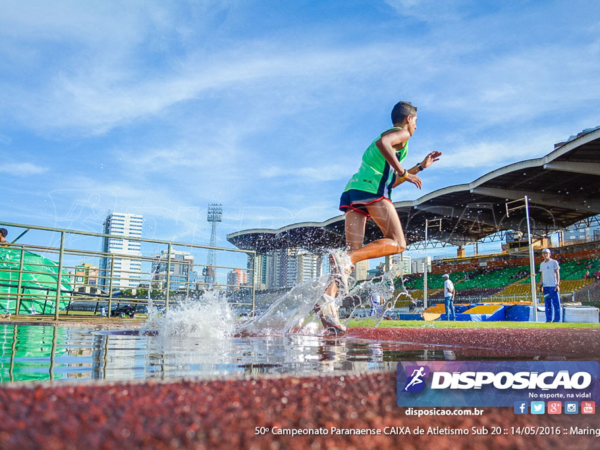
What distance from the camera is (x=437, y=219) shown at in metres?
34.6

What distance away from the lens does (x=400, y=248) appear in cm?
439

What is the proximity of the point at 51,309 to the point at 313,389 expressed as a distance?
543 inches

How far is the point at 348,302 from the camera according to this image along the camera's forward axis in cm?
3664

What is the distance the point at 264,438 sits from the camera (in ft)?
2.69

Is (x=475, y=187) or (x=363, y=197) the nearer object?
(x=363, y=197)

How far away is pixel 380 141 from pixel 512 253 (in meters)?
35.7

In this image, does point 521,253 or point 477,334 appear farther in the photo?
point 521,253

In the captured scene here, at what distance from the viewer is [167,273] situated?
805 cm

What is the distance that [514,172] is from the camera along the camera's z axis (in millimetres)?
24907

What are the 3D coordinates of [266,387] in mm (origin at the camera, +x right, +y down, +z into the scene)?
(-88, 425, 1213)

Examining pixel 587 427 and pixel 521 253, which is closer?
pixel 587 427

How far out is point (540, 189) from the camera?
91.8ft

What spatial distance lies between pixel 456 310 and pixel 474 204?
42.1 ft

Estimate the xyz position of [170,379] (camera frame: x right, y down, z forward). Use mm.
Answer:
(-374, 445, 1331)

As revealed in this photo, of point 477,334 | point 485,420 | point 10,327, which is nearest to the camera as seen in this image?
point 485,420

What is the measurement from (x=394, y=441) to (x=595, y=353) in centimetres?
201

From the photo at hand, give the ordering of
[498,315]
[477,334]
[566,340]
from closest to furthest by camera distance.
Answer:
[566,340] < [477,334] < [498,315]

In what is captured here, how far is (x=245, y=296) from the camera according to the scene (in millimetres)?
45999

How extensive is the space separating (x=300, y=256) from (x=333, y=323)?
4001 centimetres

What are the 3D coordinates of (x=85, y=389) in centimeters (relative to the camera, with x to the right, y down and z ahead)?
(-50, 39, 108)

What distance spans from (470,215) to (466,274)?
8338 mm

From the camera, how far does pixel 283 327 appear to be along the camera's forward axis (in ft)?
15.6
